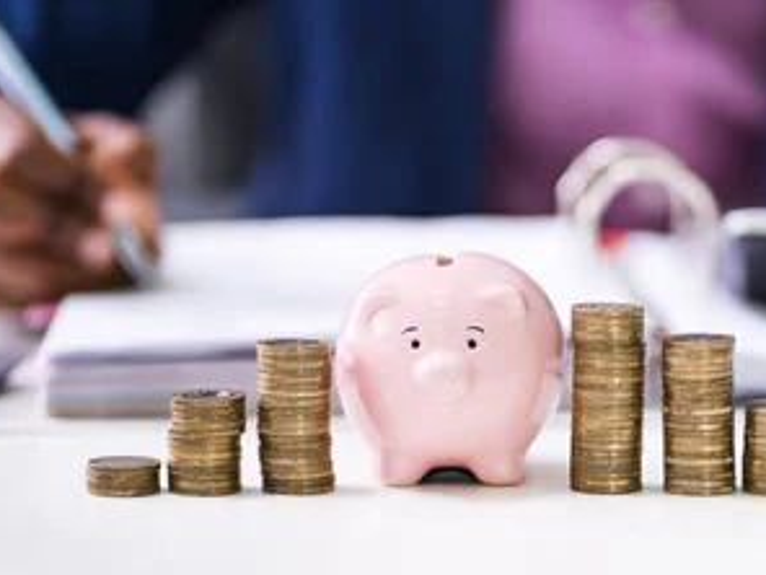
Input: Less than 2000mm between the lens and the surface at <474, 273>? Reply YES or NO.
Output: YES
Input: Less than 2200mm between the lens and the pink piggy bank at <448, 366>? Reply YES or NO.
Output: YES
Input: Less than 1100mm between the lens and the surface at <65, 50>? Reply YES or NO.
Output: NO
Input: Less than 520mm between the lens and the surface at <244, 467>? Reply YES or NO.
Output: NO
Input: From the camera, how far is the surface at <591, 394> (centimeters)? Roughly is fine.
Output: ~104cm
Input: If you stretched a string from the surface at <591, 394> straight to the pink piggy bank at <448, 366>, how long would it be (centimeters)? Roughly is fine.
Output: ~5cm
